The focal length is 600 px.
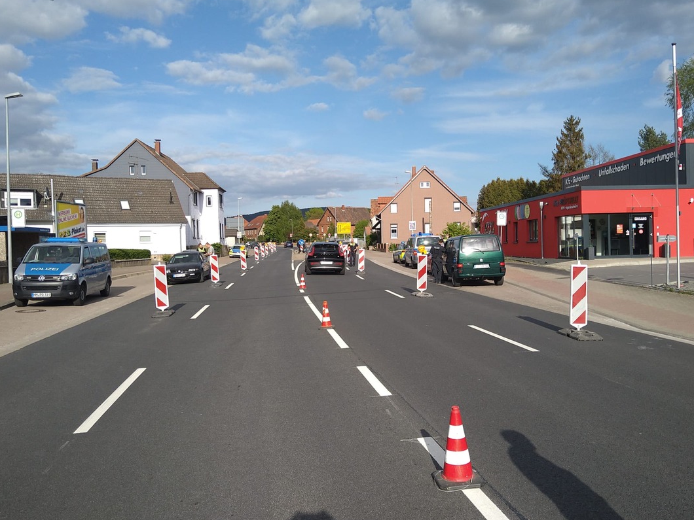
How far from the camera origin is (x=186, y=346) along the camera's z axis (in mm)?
10194

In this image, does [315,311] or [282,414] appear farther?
[315,311]

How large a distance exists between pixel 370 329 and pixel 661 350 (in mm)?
5028

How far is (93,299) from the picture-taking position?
65.5 ft

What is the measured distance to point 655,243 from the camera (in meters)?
30.8

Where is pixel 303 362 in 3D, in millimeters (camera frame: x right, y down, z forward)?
(-621, 1461, 8655)

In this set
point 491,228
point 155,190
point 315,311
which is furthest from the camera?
point 155,190

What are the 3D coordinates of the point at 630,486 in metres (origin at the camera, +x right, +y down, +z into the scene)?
(1.94, 1.55, 4.11)

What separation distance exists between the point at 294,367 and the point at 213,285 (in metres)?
17.4

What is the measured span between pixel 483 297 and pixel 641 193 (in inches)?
693

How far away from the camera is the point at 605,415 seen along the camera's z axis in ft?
18.8

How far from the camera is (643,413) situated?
19.0 feet

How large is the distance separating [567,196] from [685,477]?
98.9ft

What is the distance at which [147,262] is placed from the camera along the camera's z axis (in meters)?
45.9

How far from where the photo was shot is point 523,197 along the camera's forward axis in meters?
76.8

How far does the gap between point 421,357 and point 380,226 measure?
70.8 metres

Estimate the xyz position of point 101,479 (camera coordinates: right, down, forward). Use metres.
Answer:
(-1.81, 1.62, 4.49)

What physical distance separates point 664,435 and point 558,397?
1357 millimetres

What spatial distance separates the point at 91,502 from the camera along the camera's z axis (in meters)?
4.09

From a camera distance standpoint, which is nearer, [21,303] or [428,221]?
[21,303]

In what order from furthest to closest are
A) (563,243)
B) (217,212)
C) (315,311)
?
1. (217,212)
2. (563,243)
3. (315,311)

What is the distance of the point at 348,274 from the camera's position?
31045 millimetres

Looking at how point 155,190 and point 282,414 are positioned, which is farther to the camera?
point 155,190
